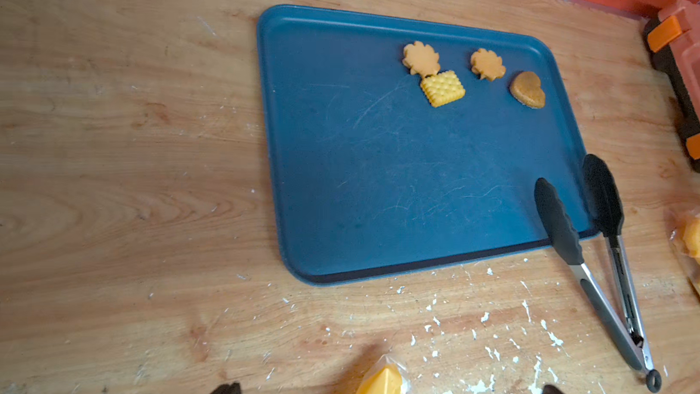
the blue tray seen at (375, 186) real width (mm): 272
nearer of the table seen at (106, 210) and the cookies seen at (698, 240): table
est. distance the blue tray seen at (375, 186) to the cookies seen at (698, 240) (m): 0.433
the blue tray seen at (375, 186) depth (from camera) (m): 0.285
